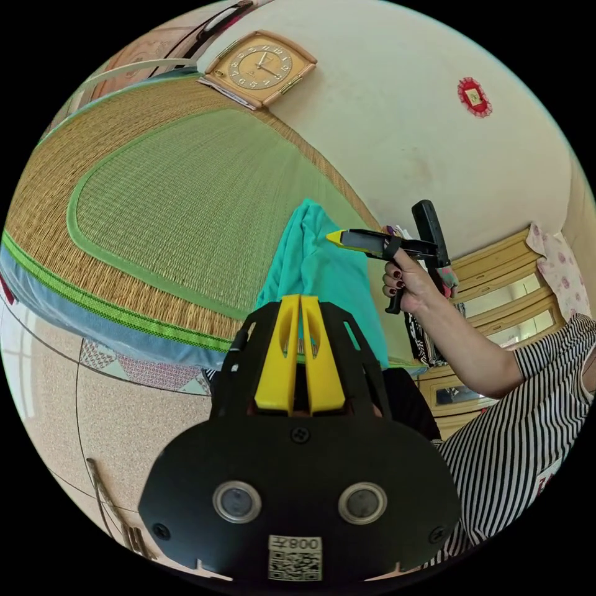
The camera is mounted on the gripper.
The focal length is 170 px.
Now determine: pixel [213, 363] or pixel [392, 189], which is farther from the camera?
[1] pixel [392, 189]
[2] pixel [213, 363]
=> [1] pixel [392, 189]
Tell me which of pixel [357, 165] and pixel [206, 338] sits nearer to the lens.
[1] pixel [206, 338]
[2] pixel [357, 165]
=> [1] pixel [206, 338]
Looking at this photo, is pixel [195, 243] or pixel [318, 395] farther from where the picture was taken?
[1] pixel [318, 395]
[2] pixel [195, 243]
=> [2] pixel [195, 243]
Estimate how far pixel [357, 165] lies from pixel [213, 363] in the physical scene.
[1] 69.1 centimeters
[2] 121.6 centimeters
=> [2] 121.6 centimeters
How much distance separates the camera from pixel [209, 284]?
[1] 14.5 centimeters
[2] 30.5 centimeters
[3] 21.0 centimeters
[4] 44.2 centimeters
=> [3] 21.0 centimeters
